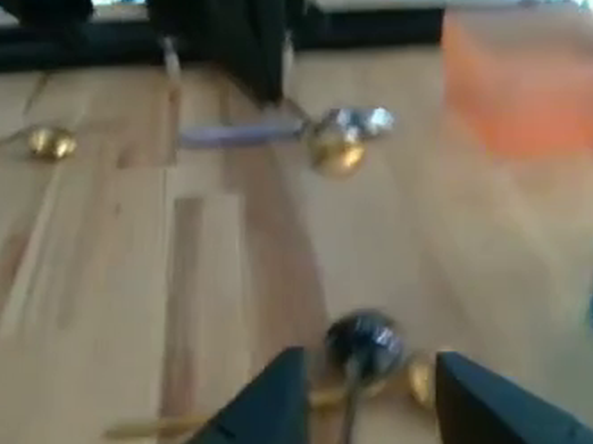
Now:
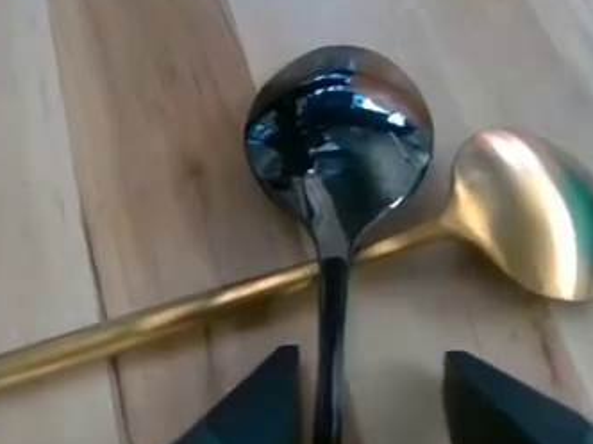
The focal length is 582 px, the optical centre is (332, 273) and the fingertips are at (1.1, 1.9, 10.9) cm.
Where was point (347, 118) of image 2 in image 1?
[369, 338]
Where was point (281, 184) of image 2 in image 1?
[340, 360]
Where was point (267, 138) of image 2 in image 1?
[335, 339]
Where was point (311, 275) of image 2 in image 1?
[345, 397]
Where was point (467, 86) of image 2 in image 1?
[422, 330]
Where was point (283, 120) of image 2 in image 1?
[340, 334]
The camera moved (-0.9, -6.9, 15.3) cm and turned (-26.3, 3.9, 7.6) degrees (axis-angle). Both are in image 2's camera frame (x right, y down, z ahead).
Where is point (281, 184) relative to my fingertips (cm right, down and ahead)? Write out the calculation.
Same point in image 1: (340, 360)
Lens distortion: small
Without the rotation = (340, 360) rotated by (26.3, -3.9, -7.6) degrees = (293, 88)
Disparity in y = 88 - 184 = -96 px
Pixels from centre = 88 - 273 = -185 px
Depth = (focal length * move down - pixels from centre * move ahead) / disparity = (582 * (-6.9) - (-185) * 15.3) / (-96) = (-4015.8 - (-2830.5)) / (-96) = -1185.3 / (-96) = 12.3 cm
Right of the camera = (x - centre x) * depth / focal length = (281 - 332) * 12.3 / 582 = -1.1 cm
Down from the camera = (y - centre y) * depth / focal length = (184 - 273) * 12.3 / 582 = -1.9 cm
From the fingertips = (right, down, depth) - fingertips = (-1.1, -1.9, 12.3) - (1.1, 1.9, 10.9) = (-2.2, -3.8, 1.4) cm
If I closed now, would that point be between the fingertips? no
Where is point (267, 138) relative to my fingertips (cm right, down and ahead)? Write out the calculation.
Same point in image 1: (335, 339)
Lens distortion: small
Without the rotation = (335, 339) rotated by (26.3, -3.9, -7.6) degrees = (284, 65)
Disparity in y = 65 - 138 = -73 px
Pixels from centre = 65 - 273 = -208 px
Depth = (focal length * move down - pixels from centre * move ahead) / disparity = (582 * (-6.9) - (-208) * 15.3) / (-73) = (-4015.8 - (-3182.4)) / (-73) = -833.4 / (-73) = 11.4 cm
Right of the camera = (x - centre x) * depth / focal length = (267 - 332) * 11.4 / 582 = -1.3 cm
Down from the camera = (y - centre y) * depth / focal length = (138 - 273) * 11.4 / 582 = -2.6 cm
From the fingertips = (right, down, depth) - fingertips = (-1.3, -2.6, 11.4) - (1.1, 1.9, 10.9) = (-2.4, -4.5, 0.5) cm
If I closed now, would that point be between the fingertips? no
